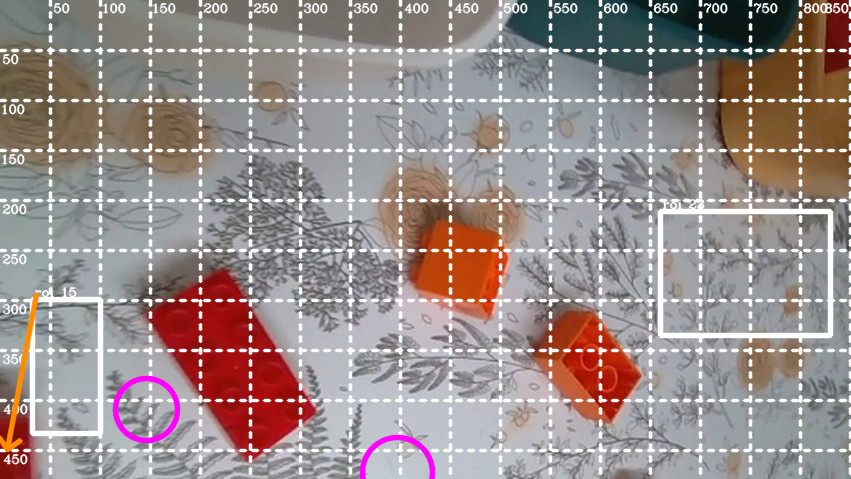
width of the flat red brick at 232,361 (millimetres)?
30 millimeters
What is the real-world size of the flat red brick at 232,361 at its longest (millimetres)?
63 millimeters
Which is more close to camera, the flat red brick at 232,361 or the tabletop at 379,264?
the flat red brick
